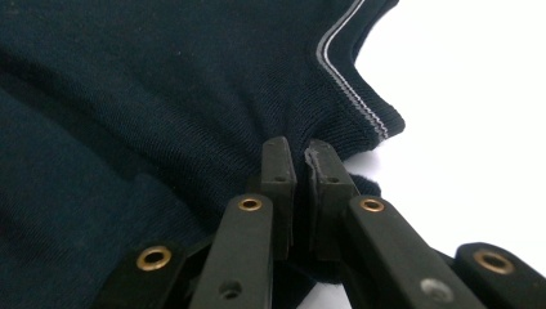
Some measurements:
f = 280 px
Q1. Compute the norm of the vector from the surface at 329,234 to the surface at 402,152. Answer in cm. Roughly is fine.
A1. 10 centimeters

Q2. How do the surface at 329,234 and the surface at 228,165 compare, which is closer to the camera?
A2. the surface at 329,234

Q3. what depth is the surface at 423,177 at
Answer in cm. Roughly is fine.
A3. 15 centimeters

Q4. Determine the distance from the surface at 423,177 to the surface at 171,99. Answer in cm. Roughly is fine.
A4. 15 centimeters

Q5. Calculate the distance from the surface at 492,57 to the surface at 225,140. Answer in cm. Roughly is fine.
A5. 22 centimeters

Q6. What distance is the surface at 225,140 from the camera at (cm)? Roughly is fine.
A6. 15 centimeters

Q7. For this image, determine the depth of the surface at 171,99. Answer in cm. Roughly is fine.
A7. 17 centimeters

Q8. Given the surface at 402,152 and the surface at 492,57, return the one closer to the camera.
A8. the surface at 402,152

